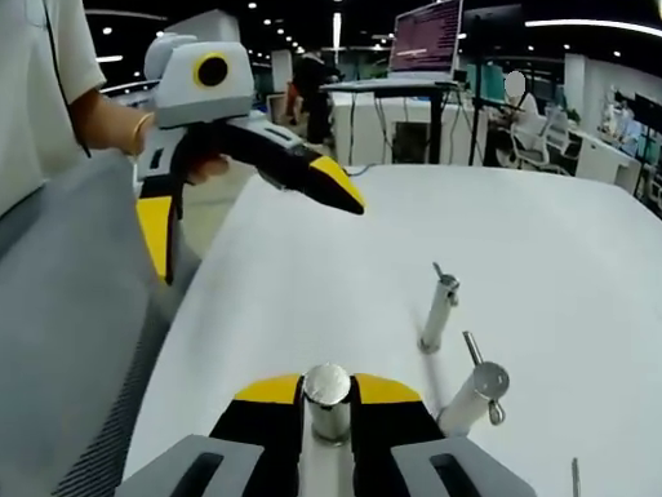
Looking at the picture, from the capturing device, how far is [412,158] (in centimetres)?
216.1

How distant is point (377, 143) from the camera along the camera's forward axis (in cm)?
195.7

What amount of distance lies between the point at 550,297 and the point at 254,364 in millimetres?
281

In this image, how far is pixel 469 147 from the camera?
1.779 m

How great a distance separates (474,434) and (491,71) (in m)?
1.985

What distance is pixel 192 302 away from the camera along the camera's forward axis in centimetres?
23.4

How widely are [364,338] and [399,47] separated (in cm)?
86.8

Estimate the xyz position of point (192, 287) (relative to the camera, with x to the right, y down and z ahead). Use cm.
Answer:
(-14.0, 3.9, 25.2)

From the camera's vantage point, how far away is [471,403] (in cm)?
9.7

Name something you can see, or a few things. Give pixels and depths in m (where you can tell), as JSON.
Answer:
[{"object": "white table", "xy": [565, 275]}, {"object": "metal post", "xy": [329, 402], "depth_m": 0.100}, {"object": "loose cotter pin", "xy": [574, 491]}]

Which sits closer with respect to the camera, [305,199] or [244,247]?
[244,247]

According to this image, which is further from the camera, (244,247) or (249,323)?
(244,247)

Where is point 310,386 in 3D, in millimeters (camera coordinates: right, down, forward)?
(-8, 59, 105)

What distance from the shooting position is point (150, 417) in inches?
5.26

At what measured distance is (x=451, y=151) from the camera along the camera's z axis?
6.108 ft

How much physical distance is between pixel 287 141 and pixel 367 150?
1.965 meters

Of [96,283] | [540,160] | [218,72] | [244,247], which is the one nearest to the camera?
[218,72]

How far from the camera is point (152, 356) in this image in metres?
0.202
